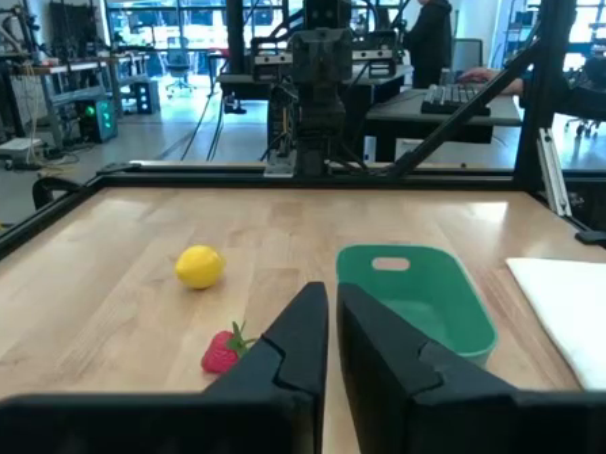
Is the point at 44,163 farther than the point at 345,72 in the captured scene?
Yes

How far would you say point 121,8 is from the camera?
4.427 m

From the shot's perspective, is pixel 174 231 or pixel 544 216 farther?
pixel 544 216

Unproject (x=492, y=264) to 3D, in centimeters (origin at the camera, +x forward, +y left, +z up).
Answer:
(49.0, -21.0, -4.2)

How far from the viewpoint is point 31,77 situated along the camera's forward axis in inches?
141.70

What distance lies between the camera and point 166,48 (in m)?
4.598

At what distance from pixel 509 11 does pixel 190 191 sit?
5.245m

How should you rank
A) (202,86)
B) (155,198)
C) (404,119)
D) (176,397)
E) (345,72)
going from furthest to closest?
(202,86) > (404,119) > (155,198) > (345,72) > (176,397)

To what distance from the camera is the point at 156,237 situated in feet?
1.807

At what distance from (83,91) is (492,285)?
4509mm

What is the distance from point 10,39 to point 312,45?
379.3 centimetres

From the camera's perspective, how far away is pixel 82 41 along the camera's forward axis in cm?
417.9

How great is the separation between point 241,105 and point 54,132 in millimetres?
3251

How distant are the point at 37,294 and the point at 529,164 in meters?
0.717

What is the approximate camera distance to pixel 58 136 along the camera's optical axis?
3.773 metres

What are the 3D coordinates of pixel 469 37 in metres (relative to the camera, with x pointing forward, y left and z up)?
(4.850, -1.834, 2.090)

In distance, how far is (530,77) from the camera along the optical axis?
68.7 centimetres

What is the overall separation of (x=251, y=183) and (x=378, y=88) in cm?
62.3

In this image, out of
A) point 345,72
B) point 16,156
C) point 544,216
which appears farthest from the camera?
point 16,156

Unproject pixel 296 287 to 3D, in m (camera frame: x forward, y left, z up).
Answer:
(0.442, 0.007, -0.061)

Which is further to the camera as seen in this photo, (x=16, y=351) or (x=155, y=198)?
(x=155, y=198)

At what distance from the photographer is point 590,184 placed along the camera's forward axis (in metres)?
0.732

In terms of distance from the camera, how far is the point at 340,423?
0.285 meters
